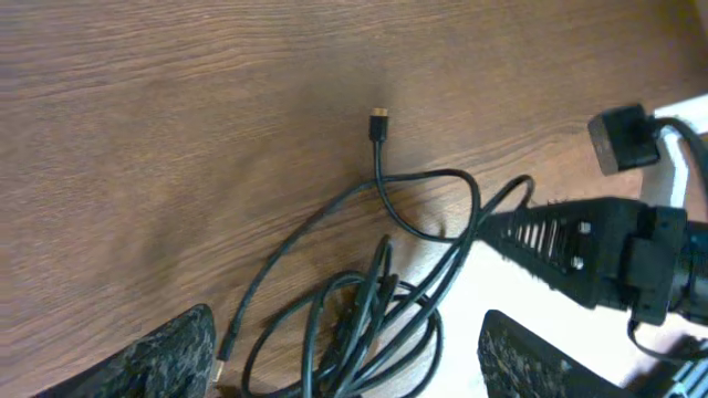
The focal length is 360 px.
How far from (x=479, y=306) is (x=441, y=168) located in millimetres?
147

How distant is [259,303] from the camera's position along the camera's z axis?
0.933 ft

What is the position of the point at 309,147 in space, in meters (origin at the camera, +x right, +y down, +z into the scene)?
(-0.041, -0.047, 0.319)

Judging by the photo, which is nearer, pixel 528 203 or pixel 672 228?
pixel 672 228

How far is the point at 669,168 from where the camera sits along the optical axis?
217mm

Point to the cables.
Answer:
(365,315)

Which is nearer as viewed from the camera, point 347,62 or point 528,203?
point 347,62

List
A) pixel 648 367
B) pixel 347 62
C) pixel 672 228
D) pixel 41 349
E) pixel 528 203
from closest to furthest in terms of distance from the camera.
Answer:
pixel 672 228 < pixel 41 349 < pixel 347 62 < pixel 528 203 < pixel 648 367

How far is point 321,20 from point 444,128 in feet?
0.537

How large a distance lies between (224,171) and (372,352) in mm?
199

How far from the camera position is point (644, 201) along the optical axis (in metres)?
0.228

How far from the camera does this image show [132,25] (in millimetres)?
277

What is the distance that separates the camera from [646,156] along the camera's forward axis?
8.68 inches

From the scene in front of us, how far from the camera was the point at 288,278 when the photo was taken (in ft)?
0.970

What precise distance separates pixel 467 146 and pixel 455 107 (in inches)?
1.75

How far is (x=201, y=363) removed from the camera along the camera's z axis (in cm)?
8.7

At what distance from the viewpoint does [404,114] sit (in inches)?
14.32

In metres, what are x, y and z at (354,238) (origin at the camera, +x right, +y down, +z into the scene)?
(-0.001, 0.034, 0.324)
